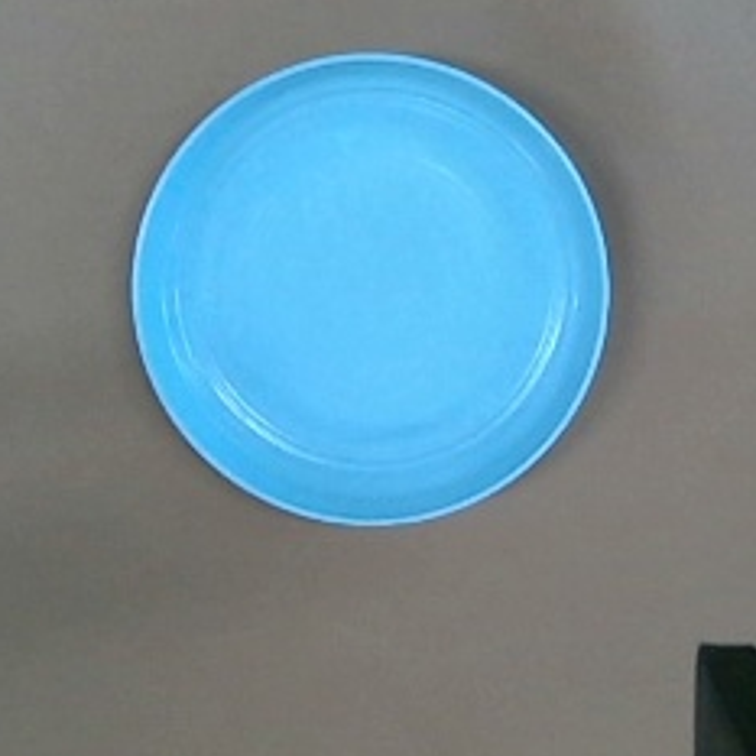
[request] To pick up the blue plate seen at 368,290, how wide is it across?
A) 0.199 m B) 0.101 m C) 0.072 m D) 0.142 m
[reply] A
